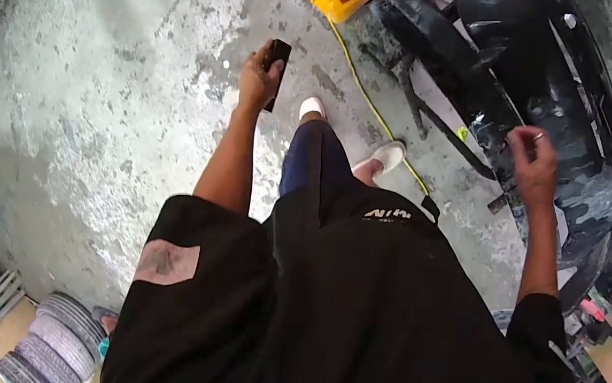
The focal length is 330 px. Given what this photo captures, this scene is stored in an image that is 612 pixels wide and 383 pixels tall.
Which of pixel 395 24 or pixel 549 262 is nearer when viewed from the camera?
pixel 549 262

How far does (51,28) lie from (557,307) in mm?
2360

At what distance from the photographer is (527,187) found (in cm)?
39.2

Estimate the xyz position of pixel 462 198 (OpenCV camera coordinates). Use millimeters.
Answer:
(729, 44, 1418)

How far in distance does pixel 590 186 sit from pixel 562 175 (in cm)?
7.9

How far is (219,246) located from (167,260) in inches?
2.30

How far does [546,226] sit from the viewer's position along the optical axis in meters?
0.374

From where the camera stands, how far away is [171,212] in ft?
1.223

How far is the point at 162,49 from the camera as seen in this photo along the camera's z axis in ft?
4.285

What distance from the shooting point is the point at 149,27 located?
126.9cm

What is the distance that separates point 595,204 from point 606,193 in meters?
0.048

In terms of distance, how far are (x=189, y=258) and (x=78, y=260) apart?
2.353 metres

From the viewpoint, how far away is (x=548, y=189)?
1.238 feet

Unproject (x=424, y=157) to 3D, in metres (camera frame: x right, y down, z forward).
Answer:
(0.521, -0.144, 1.375)

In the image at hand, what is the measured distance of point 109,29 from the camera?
1.285 metres

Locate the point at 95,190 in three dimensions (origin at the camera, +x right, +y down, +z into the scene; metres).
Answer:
(-1.252, 0.022, 1.670)

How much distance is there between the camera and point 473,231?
1478 millimetres

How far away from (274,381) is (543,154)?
0.448 m

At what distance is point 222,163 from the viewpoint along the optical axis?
461 millimetres
